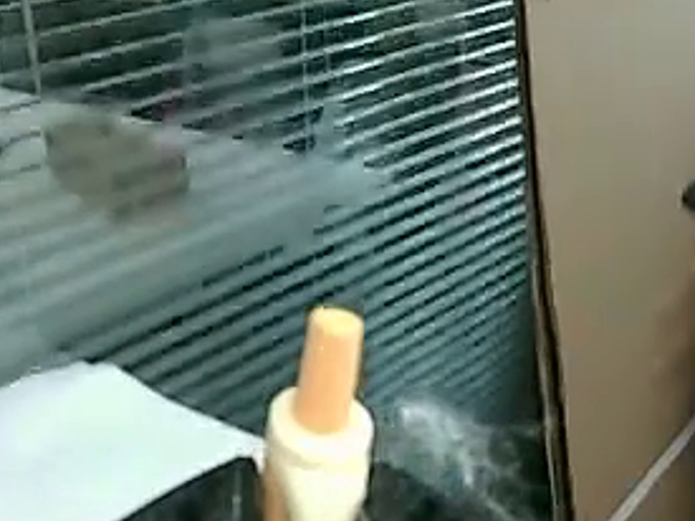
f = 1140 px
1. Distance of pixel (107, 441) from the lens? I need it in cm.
Looks like 75.5 centimetres.
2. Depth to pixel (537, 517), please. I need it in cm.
Approximately 134.6 centimetres.
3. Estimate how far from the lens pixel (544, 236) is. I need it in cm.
It's about 118.4 centimetres away.
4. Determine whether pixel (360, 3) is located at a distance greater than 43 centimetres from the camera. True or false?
True.
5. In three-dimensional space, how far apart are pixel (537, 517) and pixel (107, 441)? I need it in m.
I get 0.730 metres.
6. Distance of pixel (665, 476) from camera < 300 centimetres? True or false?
True.
